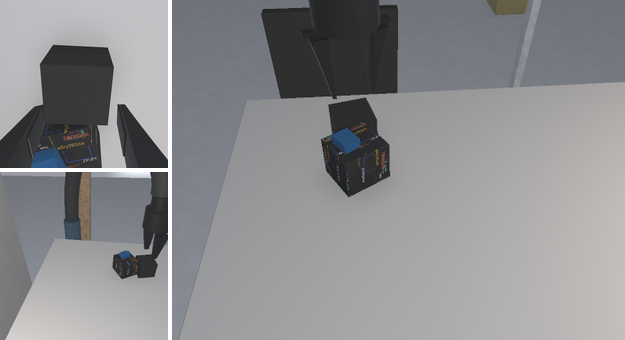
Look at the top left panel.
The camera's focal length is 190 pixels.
[request] If I'm looking through this camera, how far away is the block @ (76,85)?
[a] 12.0 inches [b] 6.1 inches
[reply] b
[request] What distance is the box @ (73,144) from the camera at?
[a] 32.9 inches [b] 7.1 inches [c] 11.8 inches [d] 19.7 inches
[reply] b
[request] depth of the spot at pixel (111,120)
[a] 20.0 inches [b] 9.6 inches
[reply] b
[request] Let me know the depth of the spot at pixel (18,73).
[a] 5.5 inches [b] 8.5 inches
[reply] b
[request] For the spot at pixel (101,82) and the spot at pixel (135,36), whose distance to the camera is larger?
[a] the spot at pixel (135,36) [b] the spot at pixel (101,82)
[reply] a
[request] In the actual world, the block @ (76,85) is how far from the box @ (73,144)?
[a] 1.4 inches [b] 2.4 inches
[reply] b
